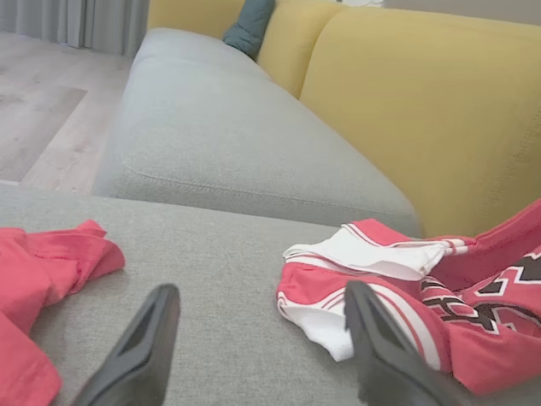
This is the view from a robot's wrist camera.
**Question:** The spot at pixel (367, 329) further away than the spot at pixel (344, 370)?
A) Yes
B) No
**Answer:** B

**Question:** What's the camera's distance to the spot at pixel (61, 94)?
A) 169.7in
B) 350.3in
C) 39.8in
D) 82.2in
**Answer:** D

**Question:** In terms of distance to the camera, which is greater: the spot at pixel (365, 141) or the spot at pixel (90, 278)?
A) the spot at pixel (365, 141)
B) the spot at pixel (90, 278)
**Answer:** A

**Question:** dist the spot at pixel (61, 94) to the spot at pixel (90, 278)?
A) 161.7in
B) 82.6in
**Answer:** B

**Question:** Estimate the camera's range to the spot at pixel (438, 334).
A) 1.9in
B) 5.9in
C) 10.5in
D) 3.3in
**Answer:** C

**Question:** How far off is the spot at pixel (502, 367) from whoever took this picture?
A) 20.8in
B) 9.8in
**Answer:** B

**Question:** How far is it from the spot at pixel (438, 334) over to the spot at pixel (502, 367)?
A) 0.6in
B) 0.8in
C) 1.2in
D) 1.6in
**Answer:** D

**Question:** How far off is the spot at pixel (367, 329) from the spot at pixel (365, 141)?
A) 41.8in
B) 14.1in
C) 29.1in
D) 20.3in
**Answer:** A

